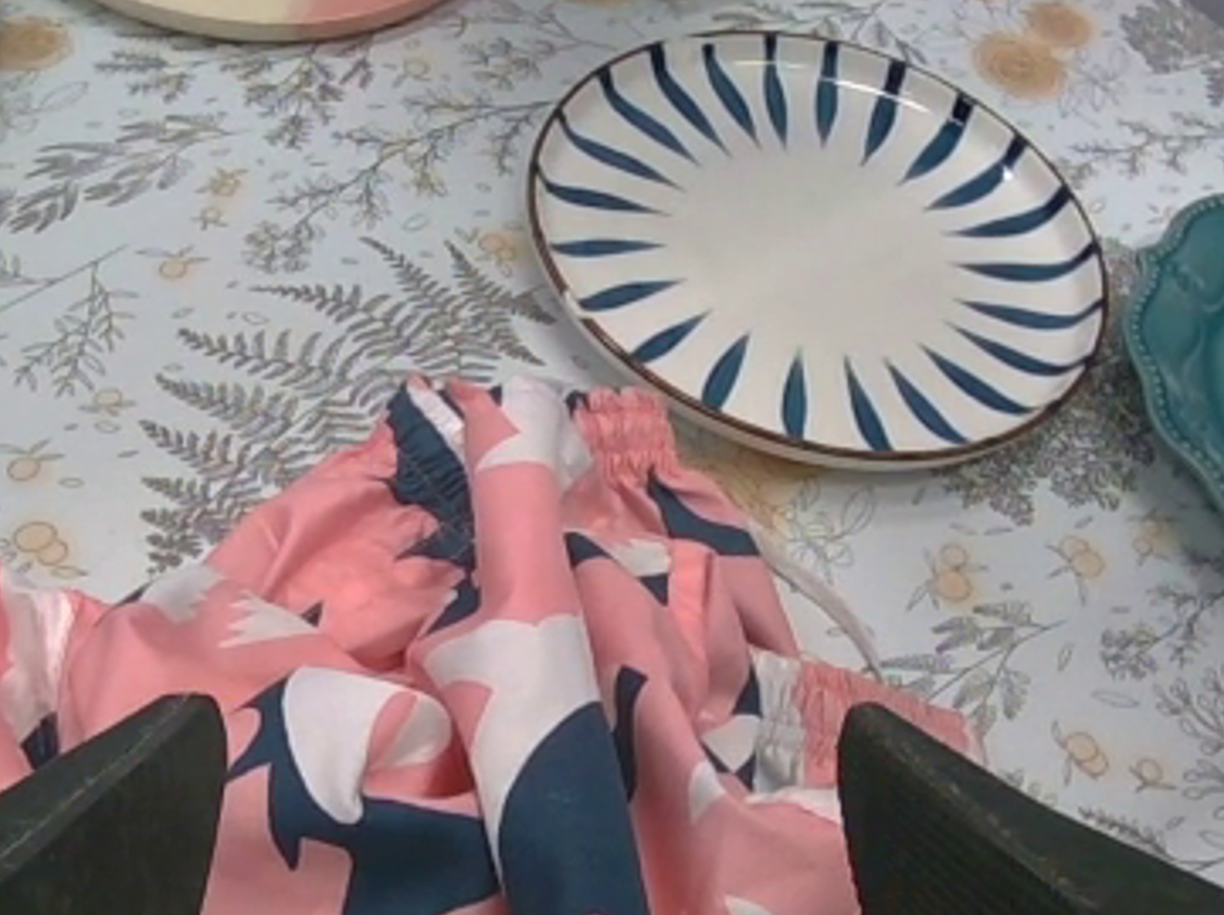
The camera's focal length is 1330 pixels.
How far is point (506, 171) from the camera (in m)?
0.473
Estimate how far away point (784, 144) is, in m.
0.490
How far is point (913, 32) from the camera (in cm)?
55.0
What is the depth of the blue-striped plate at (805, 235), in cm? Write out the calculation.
Real size ≈ 20.1 cm
Edges: (546, 124), (1086, 370)
Size in pixels = √((1086 - 546)² + (370 - 124)²) = 593 px
Depth = focal length × real size / size in pixels = 1330 × 20.1 / 593 = 45.1 cm
